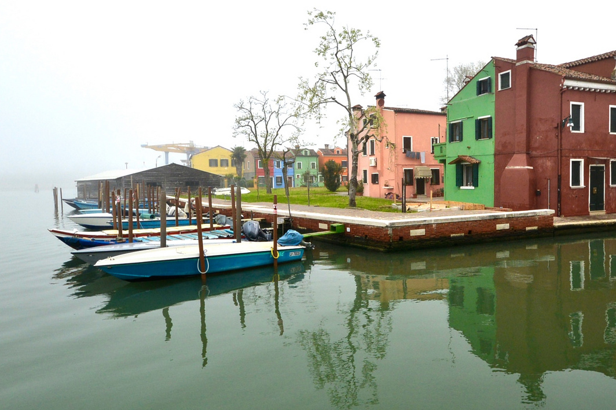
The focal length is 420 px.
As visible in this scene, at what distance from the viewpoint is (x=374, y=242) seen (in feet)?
53.5

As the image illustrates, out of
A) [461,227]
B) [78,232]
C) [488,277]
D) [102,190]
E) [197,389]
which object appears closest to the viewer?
[197,389]

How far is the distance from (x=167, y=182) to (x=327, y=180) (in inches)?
633

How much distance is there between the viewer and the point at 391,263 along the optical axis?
1439 centimetres

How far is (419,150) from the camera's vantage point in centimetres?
3226

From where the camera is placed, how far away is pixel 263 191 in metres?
54.9

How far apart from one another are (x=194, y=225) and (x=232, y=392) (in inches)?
680

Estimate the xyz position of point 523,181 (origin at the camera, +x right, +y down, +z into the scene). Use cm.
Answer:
(1048, -115, 1937)

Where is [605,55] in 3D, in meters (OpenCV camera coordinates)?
(15.67, -7.89, 20.14)

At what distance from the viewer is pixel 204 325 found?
9.36m

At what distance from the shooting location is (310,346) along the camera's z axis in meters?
7.64

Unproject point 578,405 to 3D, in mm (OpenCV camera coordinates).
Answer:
(3335, 2480, 4908)

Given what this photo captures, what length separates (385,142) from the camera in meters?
32.2

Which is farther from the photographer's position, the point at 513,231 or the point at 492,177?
the point at 492,177

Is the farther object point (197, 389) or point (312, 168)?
point (312, 168)

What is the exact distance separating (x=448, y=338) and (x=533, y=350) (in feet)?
4.70

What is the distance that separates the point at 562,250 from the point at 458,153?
10969mm

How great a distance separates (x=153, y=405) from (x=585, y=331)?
23.5 ft

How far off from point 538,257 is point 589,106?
1054 centimetres

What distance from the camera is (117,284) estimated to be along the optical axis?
13486mm

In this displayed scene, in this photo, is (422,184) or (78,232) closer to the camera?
(78,232)

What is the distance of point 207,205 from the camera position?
3302 centimetres

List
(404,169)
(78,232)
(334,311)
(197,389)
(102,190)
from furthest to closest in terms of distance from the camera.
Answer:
1. (102,190)
2. (404,169)
3. (78,232)
4. (334,311)
5. (197,389)
